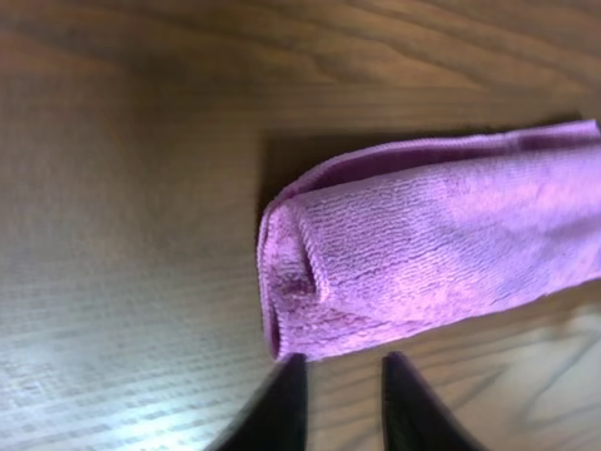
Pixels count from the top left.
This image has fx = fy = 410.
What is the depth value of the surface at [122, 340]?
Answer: Roughly 172 mm.
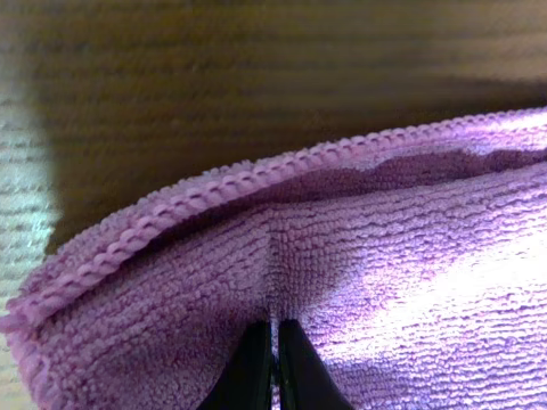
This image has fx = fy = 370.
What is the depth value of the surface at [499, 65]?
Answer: Roughly 82 mm.
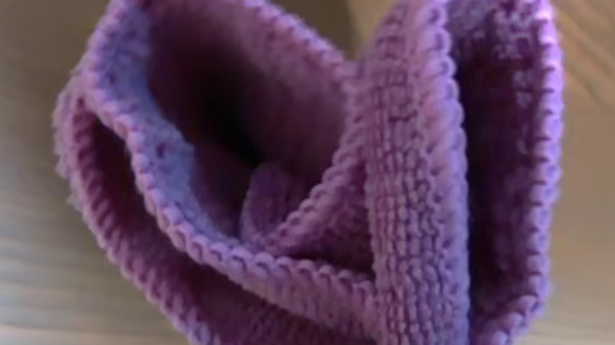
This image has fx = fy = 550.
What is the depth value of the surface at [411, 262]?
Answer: Roughly 68 mm.
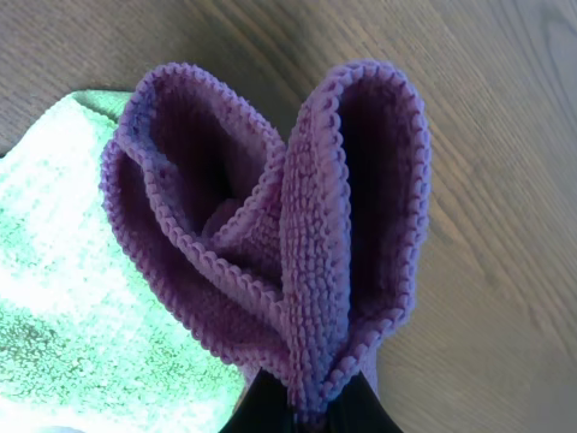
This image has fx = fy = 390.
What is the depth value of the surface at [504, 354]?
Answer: Roughly 357 mm.
